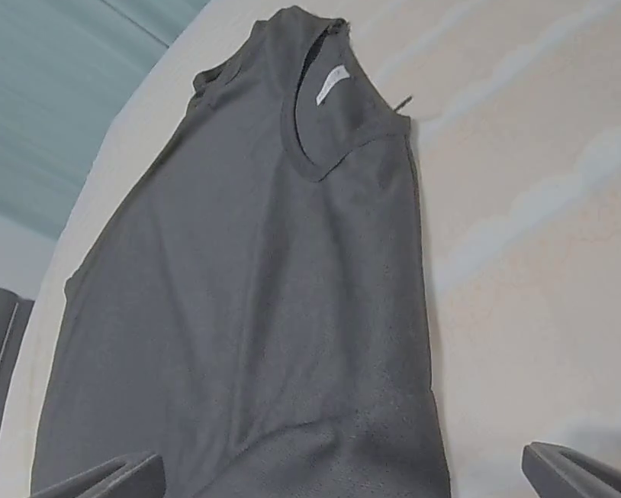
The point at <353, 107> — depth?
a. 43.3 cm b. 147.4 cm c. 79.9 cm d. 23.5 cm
d.
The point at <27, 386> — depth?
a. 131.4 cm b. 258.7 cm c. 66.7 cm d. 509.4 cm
c.
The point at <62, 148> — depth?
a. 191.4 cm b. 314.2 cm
a.
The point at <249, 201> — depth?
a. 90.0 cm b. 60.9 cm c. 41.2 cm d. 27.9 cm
d.
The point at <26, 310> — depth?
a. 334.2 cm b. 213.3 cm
b.
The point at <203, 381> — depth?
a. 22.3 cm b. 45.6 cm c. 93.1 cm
a.
